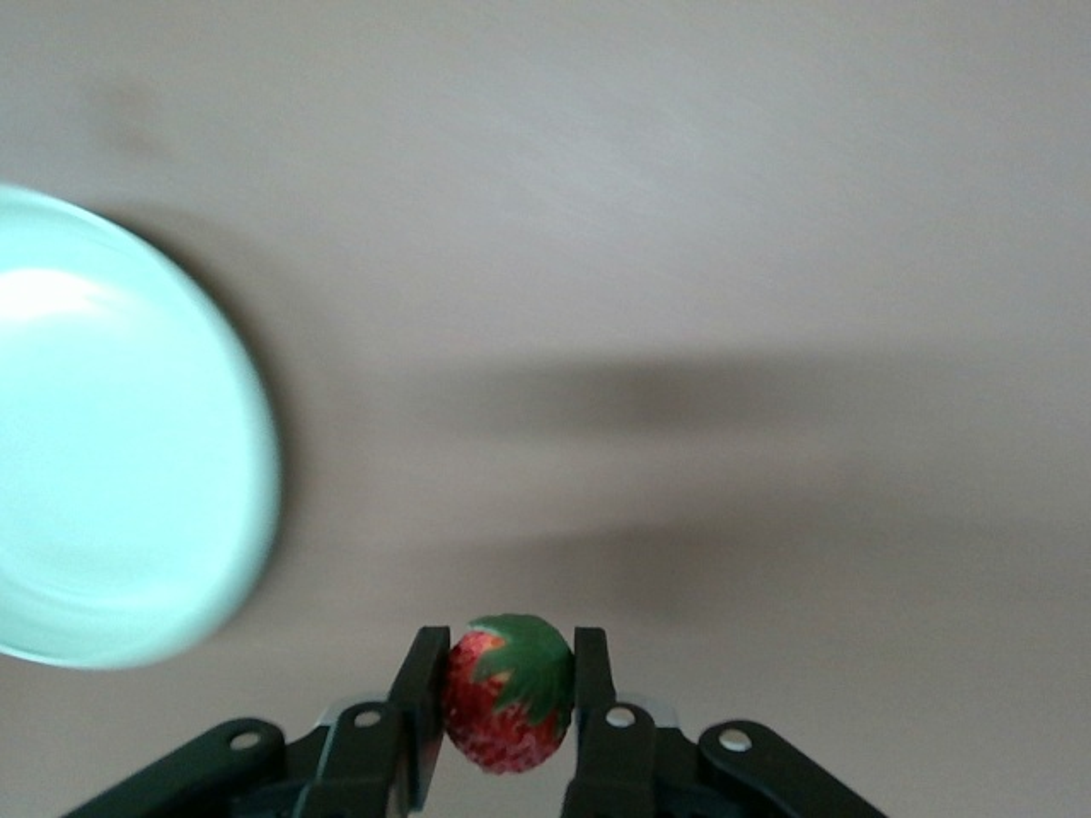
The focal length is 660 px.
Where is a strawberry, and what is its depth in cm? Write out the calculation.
Pixel: (507, 696)
Endpoints: (509, 614), (509, 772)
Size in the image = 772 - 614 = 158 px
True size ~ 3.3 cm
Depth = focal length * true size / size in the image = 660 * 3.3 / 158 = 13.8 cm
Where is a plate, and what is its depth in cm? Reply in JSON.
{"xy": [120, 452], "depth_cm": 28.1}
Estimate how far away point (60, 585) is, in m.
0.296
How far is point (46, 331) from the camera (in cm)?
27.4
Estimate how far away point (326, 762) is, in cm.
10.1
